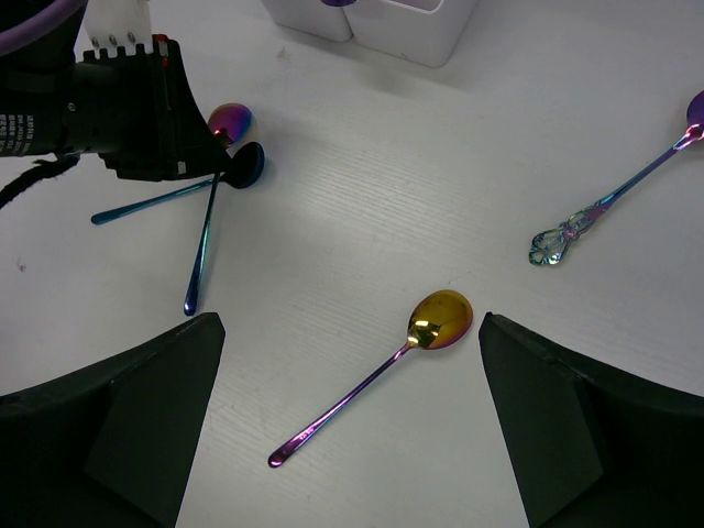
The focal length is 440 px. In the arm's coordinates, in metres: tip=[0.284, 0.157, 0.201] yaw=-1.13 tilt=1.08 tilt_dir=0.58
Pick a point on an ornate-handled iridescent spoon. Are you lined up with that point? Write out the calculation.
Ornate-handled iridescent spoon: at (551, 244)
Where the gripper would land if lowered straight down: (413, 338)
Offset right in the picture: about 0.104 m
Offset up in the picture: about 0.068 m
Picture right, in the arm's axes = (cos(yaw), sin(yaw)) = (cos(-1.13), sin(-1.13)) = (0.427, -0.904)
Picture up, in the arm's axes = (-sin(yaw), cos(yaw)) = (0.904, 0.427)
Move = offset right * picture right + offset up * picture up = 0.104 * (0.427, -0.904) + 0.068 * (0.904, 0.427) = (0.106, -0.065) m
New position = tip + move = (0.284, 0.157) + (0.106, -0.065) = (0.390, 0.092) m
Length of the move = sqrt(0.106^2 + (-0.065)^2) = 0.124 m
Lined up (within 0.02 m)? 0.124 >= 0.02, so no
